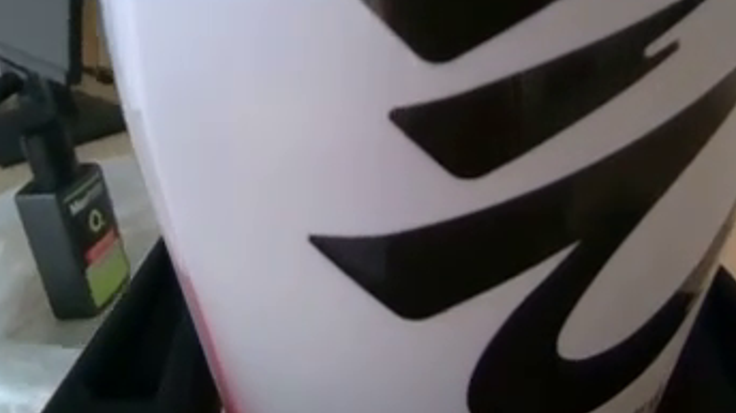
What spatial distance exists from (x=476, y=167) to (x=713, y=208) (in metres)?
0.026

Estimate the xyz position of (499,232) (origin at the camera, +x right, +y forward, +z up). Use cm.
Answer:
(1.1, 6.0, -0.2)

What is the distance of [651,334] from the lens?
72 millimetres

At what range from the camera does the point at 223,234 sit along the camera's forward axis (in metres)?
0.066

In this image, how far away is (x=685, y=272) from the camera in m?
0.069

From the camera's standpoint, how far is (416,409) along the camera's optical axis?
7.1cm

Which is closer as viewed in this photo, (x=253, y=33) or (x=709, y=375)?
(x=253, y=33)

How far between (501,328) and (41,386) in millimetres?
345

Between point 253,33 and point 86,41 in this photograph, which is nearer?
point 253,33

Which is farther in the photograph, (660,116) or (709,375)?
(709,375)

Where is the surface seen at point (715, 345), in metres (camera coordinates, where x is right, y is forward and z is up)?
(0.044, 0.088, -0.018)

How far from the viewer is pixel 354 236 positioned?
2.40 inches

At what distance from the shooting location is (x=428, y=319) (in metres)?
0.065

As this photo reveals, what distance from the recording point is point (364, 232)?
6.1cm

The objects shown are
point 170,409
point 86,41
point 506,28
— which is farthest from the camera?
point 86,41

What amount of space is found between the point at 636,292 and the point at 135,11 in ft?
0.172

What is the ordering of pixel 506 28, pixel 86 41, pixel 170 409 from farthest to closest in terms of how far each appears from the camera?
pixel 86 41, pixel 170 409, pixel 506 28

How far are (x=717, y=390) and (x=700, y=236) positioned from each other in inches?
1.01

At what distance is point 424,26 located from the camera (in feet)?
0.170

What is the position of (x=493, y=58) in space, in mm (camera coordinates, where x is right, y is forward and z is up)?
(10, 53, 11)

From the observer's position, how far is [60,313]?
0.483m

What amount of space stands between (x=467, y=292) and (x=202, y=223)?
26 mm
